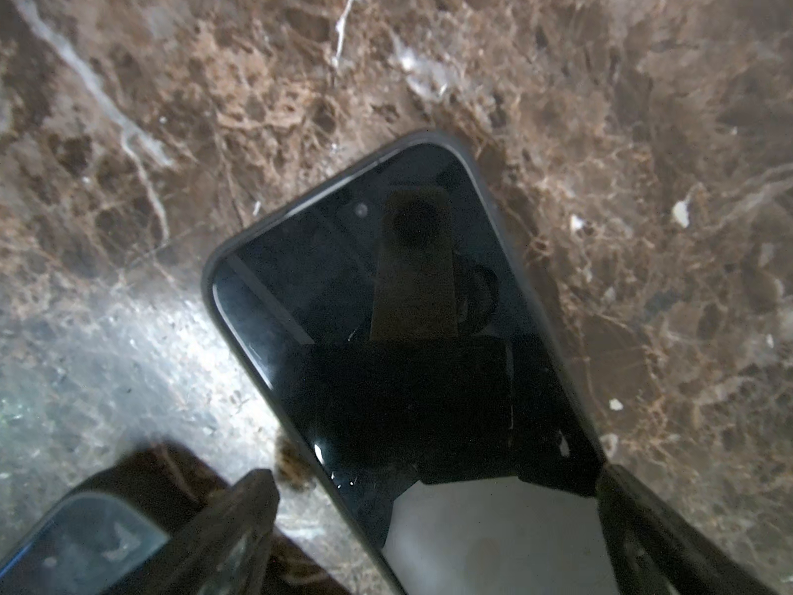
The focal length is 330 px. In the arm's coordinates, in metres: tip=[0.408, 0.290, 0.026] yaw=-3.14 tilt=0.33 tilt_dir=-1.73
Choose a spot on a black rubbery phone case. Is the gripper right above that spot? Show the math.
Black rubbery phone case: pixel (427, 137)
Where the gripper would land: (430, 463)
Error right in the picture ≈ -0.001 m
Error up in the picture ≈ 0.089 m
Picture right, in the arm's axes = (cos(yaw), sin(yaw)) = (cos(-3.14), sin(-3.14)) = (-1.000, -0.002)
Picture up, in the arm's axes = (-sin(yaw), cos(yaw)) = (0.002, -1.000)
Move = error right × picture right + error up × picture up = -0.001 × (-1.000, -0.002) + 0.089 × (0.002, -1.000) = (0.001, -0.089) m
Goal = tip + move = (0.408, 0.290) + (0.001, -0.089) = (0.409, 0.201) m
Distance to move = √(0.001² + (-0.089)²) = 0.089 m
Lined up (within 0.02 m)? 0.089 ≥ 0.02, so no
